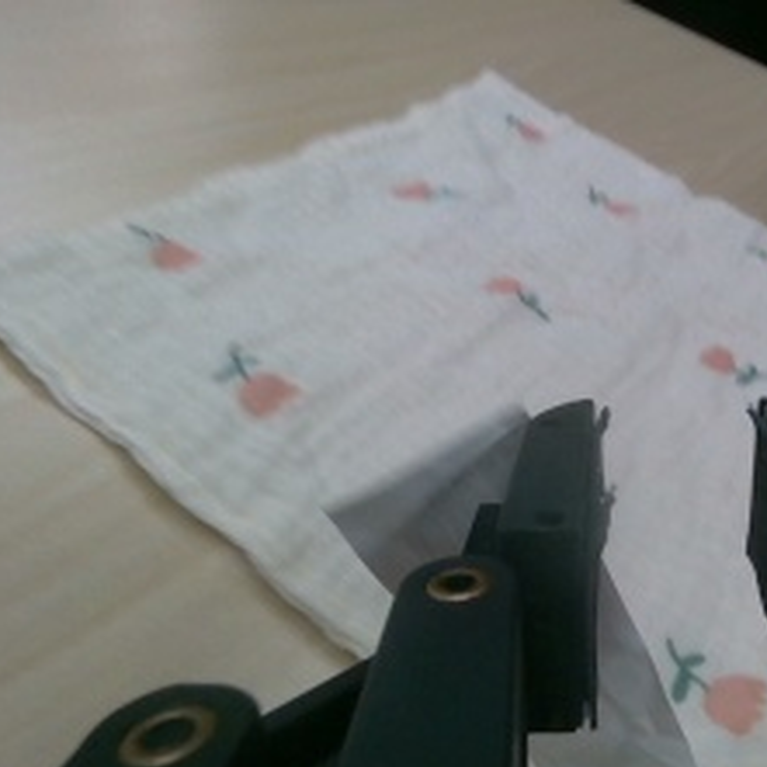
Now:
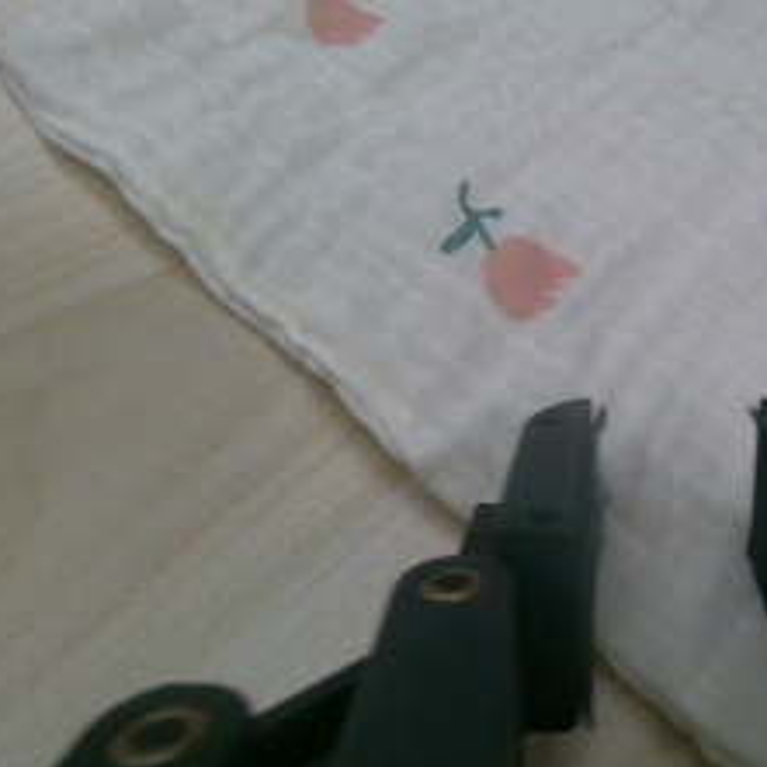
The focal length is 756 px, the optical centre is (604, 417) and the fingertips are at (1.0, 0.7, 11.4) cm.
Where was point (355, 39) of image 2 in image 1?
[182, 267]
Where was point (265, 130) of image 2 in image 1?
[112, 316]
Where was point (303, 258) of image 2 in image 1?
[124, 384]
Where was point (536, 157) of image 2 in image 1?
[289, 332]
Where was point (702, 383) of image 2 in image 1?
[372, 452]
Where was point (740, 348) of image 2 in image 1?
[402, 433]
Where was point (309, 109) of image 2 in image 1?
[143, 305]
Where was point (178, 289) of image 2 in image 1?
[38, 403]
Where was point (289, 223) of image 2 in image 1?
[118, 366]
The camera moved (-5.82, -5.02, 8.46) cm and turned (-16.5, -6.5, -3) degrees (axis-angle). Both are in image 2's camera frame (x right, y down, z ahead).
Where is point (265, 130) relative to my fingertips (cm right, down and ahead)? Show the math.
Match in image 1: (112, 316)
Lens distortion: too large to triangulate
Depth ≈ 14.1 cm
Right of the camera = (x − centre x) × depth ÷ focal length = (265 − 604) × 14.1 ÷ 756 = -6.3 cm
Down from the camera = (y − centre y) × depth ÷ focal length = (130 − 417) × 14.1 ÷ 756 = -5.4 cm
Offset = (right, down, depth) − fingertips = (-6.3, -5.4, 14.1) − (1.0, 0.7, 11.4) = (-7.3, -6.1, 2.7) cm
Between the fingers? no
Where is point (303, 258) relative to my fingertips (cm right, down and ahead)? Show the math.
Match in image 1: (124, 384)
Lens distortion: small
Without the rotation = (124, 384) rotated by (16.5, 6.5, 3) degrees = (221, 143)
Disparity in y = 143 − 258 = -115 px
Pixels from centre = 143 − 417 = -274 px
Depth = (focal length × move down − pixels from centre × move ahead) ÷ disparity = (756 × (-5.02) − (-274) × 8.46) ÷ (-115) = (-3795.12 − (-2318.04)) ÷ (-115) = -1477.08 ÷ (-115) = 12.8 cm
Right of the camera = (x − centre x) × depth ÷ focal length = (303 − 604) × 12.8 ÷ 756 = -5.1 cm
Down from the camera = (y − centre y) × depth ÷ focal length = (258 − 417) × 12.8 ÷ 756 = -2.7 cm
Offset = (right, down, depth) − fingertips = (-5.1, -2.7, 12.8) − (1.0, 0.7, 11.4) = (-6.1, -3.4, 1.4) cm
Between the fingers? no
